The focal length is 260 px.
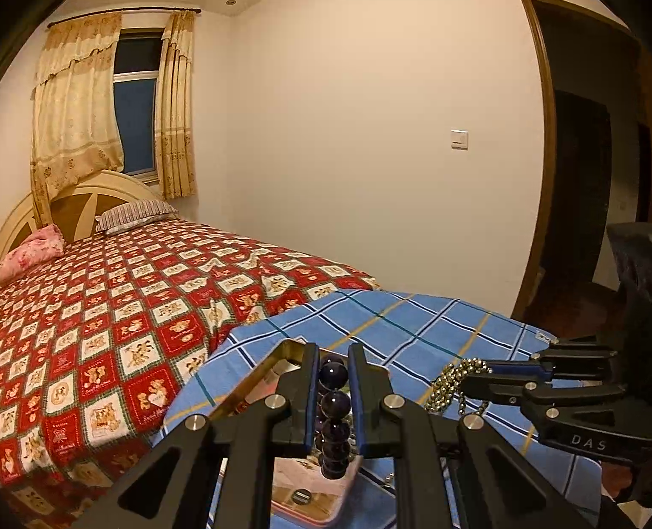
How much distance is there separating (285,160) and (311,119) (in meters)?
0.38

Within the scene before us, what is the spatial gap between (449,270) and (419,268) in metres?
0.17

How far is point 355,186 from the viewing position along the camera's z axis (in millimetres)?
1519

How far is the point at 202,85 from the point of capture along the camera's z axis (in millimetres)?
1770

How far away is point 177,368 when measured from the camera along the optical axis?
1.107 ft

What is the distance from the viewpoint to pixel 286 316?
0.45 meters

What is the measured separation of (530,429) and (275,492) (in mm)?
307

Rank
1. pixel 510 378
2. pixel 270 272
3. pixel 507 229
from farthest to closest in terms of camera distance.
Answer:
pixel 507 229 → pixel 270 272 → pixel 510 378

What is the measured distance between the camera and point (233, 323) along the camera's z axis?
44.9 cm

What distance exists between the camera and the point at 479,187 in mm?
1071

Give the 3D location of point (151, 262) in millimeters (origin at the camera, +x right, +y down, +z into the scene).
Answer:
(-622, -18, 783)

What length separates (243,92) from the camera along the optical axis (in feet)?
6.17

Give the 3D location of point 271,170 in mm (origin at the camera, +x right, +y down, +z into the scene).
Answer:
(-427, -742, 1930)

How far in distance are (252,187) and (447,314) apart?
2053 millimetres

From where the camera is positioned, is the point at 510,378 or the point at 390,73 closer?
the point at 510,378

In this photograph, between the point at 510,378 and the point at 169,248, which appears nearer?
the point at 510,378

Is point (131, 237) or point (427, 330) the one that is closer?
point (427, 330)

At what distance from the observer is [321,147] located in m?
1.59

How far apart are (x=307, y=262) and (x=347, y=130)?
1069 millimetres

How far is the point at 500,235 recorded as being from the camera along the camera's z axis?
1068mm

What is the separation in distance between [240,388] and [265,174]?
197.9 cm

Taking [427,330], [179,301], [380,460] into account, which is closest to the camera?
[380,460]

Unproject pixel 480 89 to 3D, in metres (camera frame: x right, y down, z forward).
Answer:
(0.732, -0.870, 0.891)
